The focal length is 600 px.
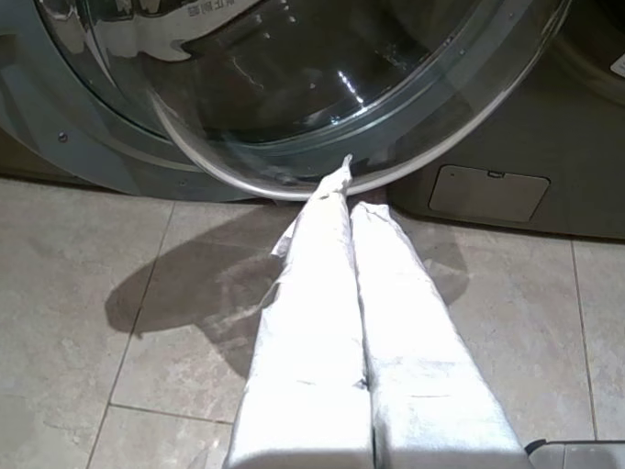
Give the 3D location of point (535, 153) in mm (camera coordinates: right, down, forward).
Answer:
(320, -116, 881)

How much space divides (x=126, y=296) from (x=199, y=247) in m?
0.145

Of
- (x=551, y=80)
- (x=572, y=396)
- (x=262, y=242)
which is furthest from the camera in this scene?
(x=262, y=242)

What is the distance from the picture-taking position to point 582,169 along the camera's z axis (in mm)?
894

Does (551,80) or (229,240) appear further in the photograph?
(229,240)

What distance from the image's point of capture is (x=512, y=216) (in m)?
0.996

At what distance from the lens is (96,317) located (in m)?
0.927

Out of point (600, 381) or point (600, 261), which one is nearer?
point (600, 381)

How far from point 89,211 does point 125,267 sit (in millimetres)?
138

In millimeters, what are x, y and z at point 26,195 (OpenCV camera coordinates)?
(-511, -70, 1052)

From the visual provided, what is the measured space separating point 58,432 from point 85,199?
0.412m

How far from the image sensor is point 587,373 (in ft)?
2.963

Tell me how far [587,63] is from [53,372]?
0.851m

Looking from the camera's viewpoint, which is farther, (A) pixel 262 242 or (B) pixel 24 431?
(A) pixel 262 242

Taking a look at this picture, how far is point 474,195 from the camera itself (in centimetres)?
97.1

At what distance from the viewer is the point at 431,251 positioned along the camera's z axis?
1.017 m

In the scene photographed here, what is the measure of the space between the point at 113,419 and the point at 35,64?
573mm

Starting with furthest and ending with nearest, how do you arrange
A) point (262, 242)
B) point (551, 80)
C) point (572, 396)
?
1. point (262, 242)
2. point (572, 396)
3. point (551, 80)

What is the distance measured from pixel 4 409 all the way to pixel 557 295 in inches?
33.89

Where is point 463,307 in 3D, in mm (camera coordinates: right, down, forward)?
(236, 116, 958)

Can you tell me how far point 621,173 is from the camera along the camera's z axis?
0.897 m

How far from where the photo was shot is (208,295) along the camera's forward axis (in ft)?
3.132

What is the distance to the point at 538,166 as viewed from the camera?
900 millimetres
